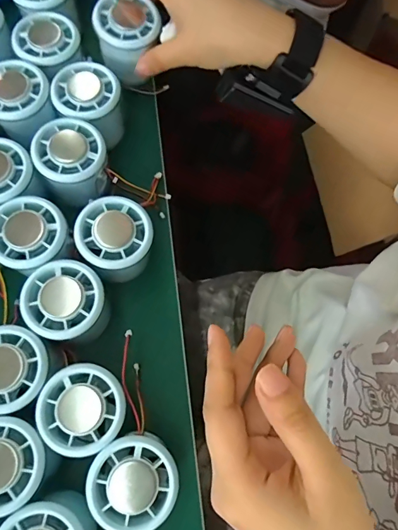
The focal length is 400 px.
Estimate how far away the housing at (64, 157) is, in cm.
33.9
